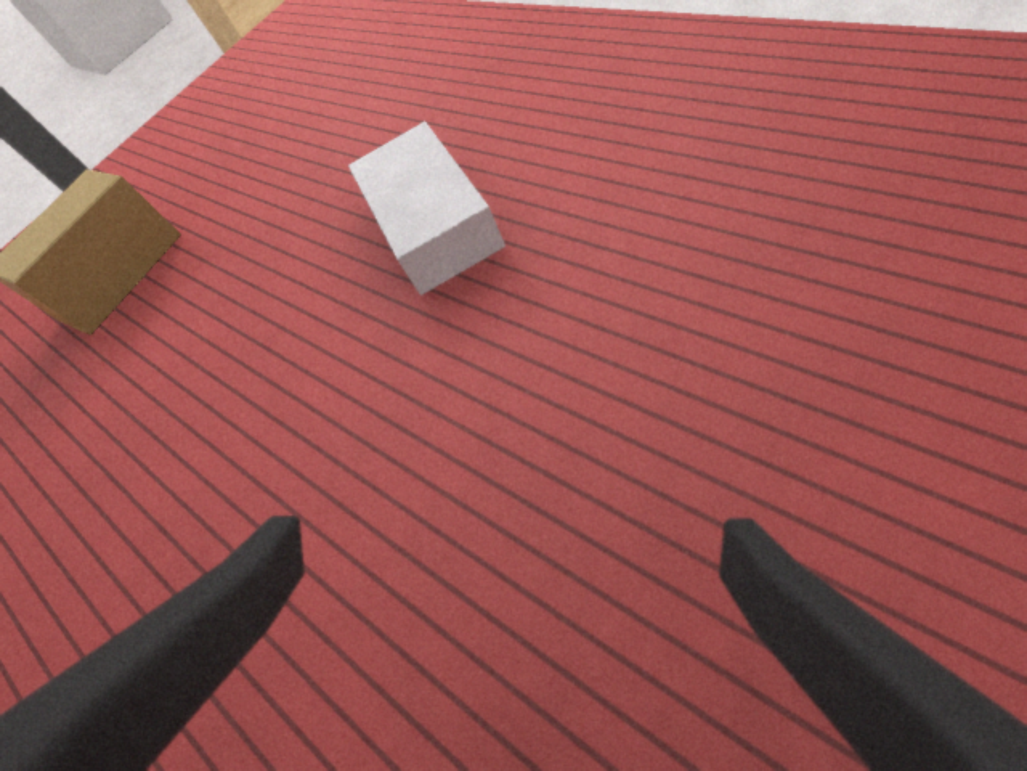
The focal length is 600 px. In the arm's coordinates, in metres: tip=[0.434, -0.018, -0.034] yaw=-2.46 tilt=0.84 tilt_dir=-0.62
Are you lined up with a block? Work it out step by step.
Block: at (426, 208)
Going straight down, the gripper lands at: (543, 581)
Gap right in the picture ≈ -0.040 m
Gap up in the picture ≈ 0.143 m
Picture right, in the arm's axes = (cos(yaw), sin(yaw)) = (cos(-2.46), sin(-2.46)) = (-0.777, -0.630)
Picture up, in the arm's axes = (-sin(yaw), cos(yaw)) = (0.630, -0.777)
Move = gap right * picture right + gap up * picture up = -0.040 * (-0.777, -0.630) + 0.143 * (0.630, -0.777) = (0.121, -0.086) m
Target = tip + move = (0.434, -0.018) + (0.121, -0.086) = (0.555, -0.104) m
Distance to move = sqrt(0.121^2 + (-0.086)^2) = 0.148 m
Lined up (within 0.02 m)? 0.148 >= 0.02, so no
